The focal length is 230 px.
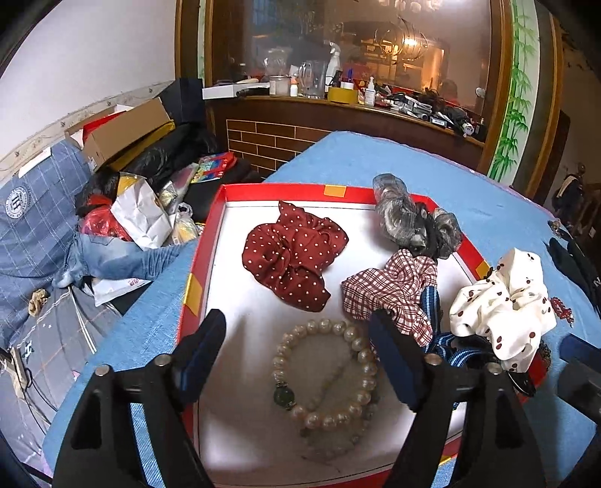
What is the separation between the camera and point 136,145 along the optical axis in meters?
0.637

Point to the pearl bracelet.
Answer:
(326, 379)

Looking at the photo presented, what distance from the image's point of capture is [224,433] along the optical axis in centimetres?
9.6

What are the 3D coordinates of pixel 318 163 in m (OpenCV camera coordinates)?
(0.035, -0.159, 0.395)

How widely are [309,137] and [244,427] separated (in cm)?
87.1

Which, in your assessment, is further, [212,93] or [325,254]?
[212,93]

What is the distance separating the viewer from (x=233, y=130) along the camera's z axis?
943 mm

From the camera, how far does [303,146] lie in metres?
0.827

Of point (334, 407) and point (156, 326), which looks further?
point (156, 326)

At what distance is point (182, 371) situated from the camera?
6.8 cm

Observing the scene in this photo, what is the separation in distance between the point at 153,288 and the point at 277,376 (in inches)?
5.32

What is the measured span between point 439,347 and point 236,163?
0.930 meters

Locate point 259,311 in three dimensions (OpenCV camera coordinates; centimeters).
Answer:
(-2.8, 4.2, 15.9)

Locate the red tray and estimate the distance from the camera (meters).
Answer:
(203, 240), 0.174 meters

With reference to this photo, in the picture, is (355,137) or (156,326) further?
(355,137)

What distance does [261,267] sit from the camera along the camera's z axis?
149 mm

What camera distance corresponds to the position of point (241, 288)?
6.78 inches

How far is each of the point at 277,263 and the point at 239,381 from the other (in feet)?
0.272

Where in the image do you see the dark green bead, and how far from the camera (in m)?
[284, 395], 0.110 m

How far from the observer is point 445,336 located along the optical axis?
117 millimetres
